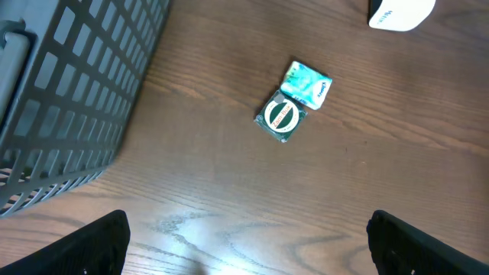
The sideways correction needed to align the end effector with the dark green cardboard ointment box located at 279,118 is 53 mm to the right.
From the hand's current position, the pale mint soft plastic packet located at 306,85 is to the right.
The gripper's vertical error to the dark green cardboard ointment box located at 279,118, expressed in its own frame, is 76 mm down.
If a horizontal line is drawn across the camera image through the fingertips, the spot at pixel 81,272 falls below it.
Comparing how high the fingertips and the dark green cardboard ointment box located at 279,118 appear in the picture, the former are lower.
